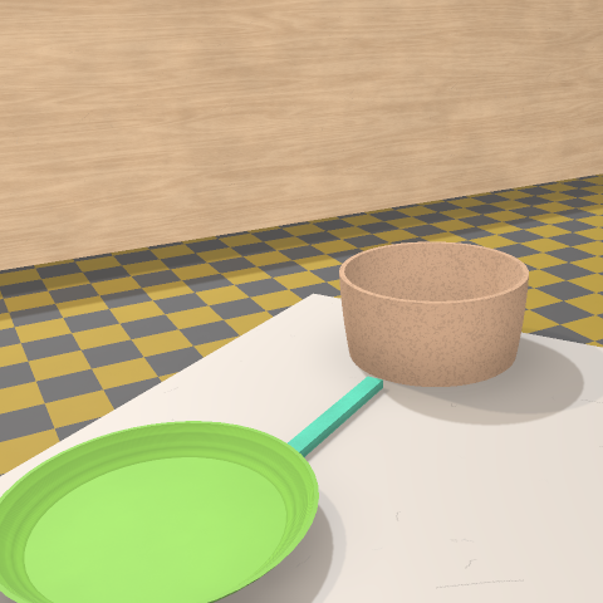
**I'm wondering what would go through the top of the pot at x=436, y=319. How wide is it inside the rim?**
5.1 inches

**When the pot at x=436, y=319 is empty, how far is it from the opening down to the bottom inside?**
2.4 inches

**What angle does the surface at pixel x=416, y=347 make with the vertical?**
5°

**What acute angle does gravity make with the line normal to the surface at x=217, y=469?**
0°

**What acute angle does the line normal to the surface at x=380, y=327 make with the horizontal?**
4°

